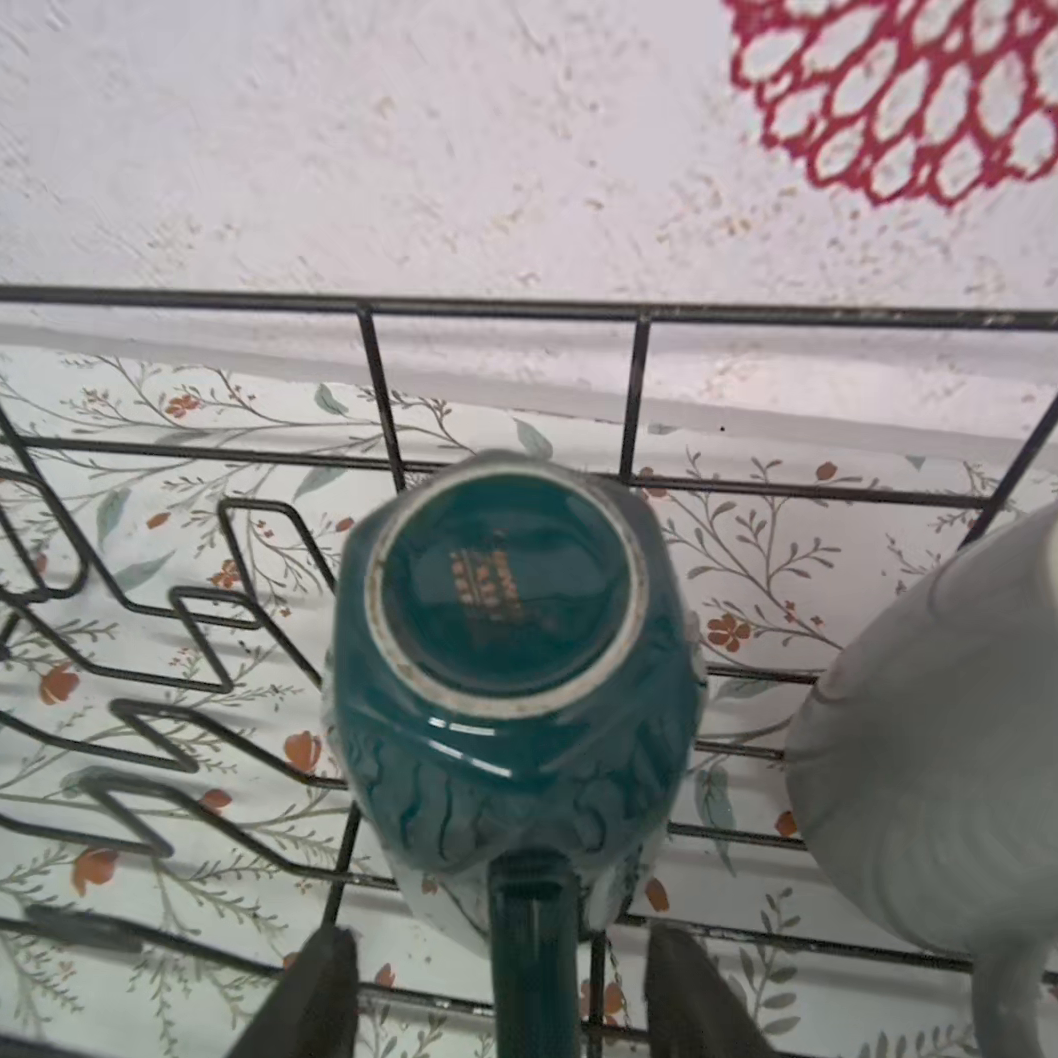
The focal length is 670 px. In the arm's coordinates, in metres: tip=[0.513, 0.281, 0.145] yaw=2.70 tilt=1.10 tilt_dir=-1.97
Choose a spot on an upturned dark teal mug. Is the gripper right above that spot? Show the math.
Upturned dark teal mug: pixel (504, 727)
Spot straight below the gripper: (509, 980)
Gap right in the picture ≈ 0.001 m
Gap up in the picture ≈ 0.028 m
Picture right, in the arm's axes = (cos(yaw), sin(yaw)) = (cos(2.70), sin(2.70)) = (-0.904, 0.427)
Picture up, in the arm's axes = (-sin(yaw), cos(yaw)) = (-0.427, -0.904)
Move = gap right × picture right + gap up × picture up = 0.001 × (-0.904, 0.427) + 0.028 × (-0.427, -0.904) = (-0.013, -0.025) m
New position = tip + move = (0.513, 0.281) + (-0.013, -0.025) = (0.500, 0.256) m
Length of the move = √((-0.013)² + (-0.025)²) = 0.028 m
Lined up (within 0.02 m)? 0.028 ≥ 0.02, so no
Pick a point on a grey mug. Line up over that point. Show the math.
Grey mug: pixel (1057, 746)
Spot straight below the gripper: (509, 980)
Gap right in the picture ≈ 0.098 m
Gap up in the picture ≈ 0.034 m
Picture right, in the arm's axes = (cos(yaw), sin(yaw)) = (cos(2.70), sin(2.70)) = (-0.904, 0.427)
Picture up, in the arm's axes = (-sin(yaw), cos(yaw)) = (-0.427, -0.904)
Move = gap right × picture right + gap up × picture up = 0.098 × (-0.904, 0.427) + 0.034 × (-0.427, -0.904) = (-0.103, 0.011) m
New position = tip + move = (0.513, 0.281) + (-0.103, 0.011) = (0.410, 0.292) m
Length of the move = √((-0.103)² + 0.011²) = 0.104 m
Lined up to begin with (within 0.02 m)? 0.104 ≥ 0.02, so no
